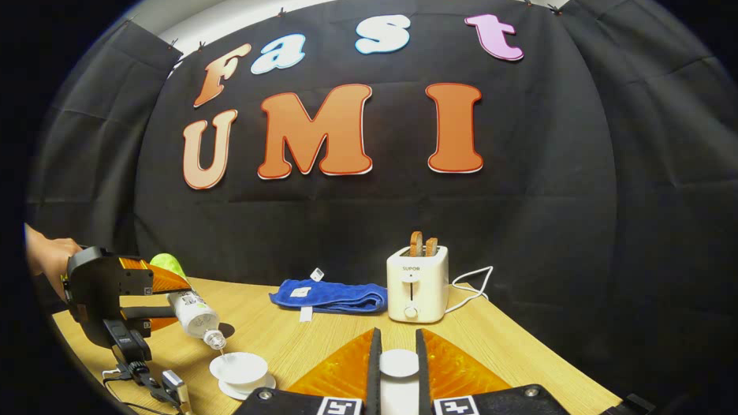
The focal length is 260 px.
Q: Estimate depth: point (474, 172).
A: About 629 mm.
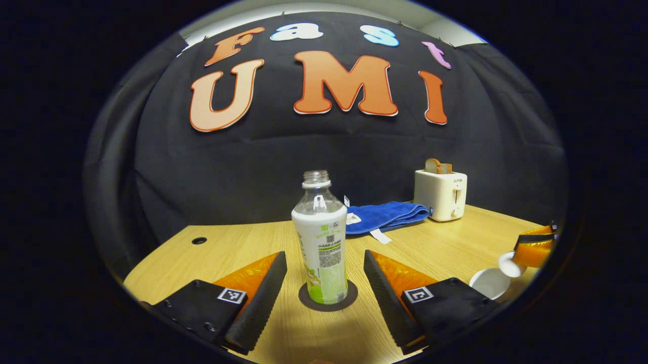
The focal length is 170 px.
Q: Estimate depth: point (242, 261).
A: About 283 mm.
